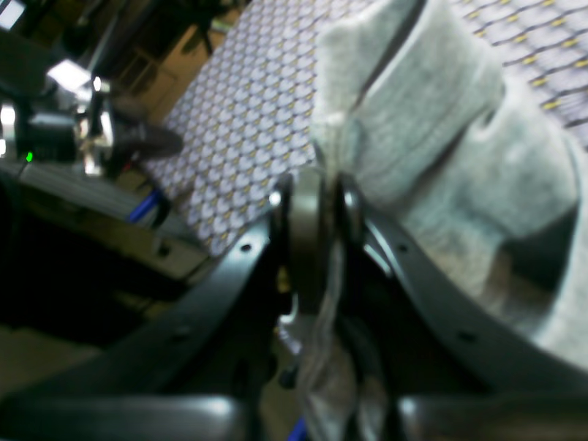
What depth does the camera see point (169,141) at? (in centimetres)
44.2 centimetres
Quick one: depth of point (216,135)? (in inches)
20.5 inches
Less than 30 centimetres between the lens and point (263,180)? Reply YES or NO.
NO
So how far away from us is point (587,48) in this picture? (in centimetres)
22.3 centimetres
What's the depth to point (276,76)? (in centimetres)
48.9 centimetres
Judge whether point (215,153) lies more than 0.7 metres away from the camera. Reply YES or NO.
NO
